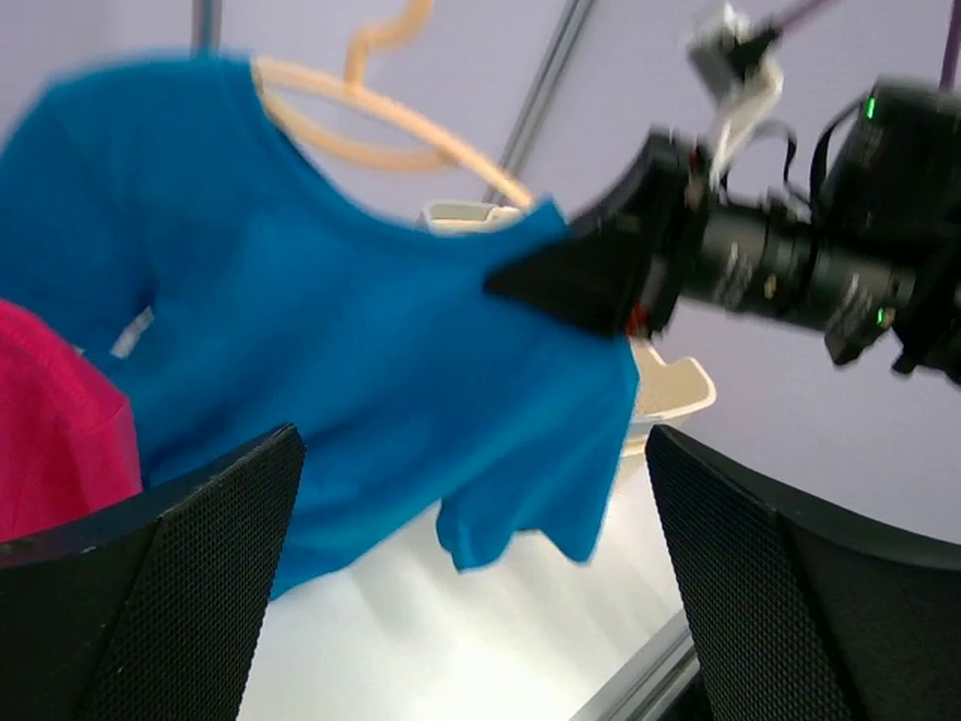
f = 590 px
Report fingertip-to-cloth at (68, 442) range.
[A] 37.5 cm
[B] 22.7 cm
[B]
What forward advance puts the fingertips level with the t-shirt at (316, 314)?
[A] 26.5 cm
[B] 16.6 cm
[B]
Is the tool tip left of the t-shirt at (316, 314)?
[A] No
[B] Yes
[A]
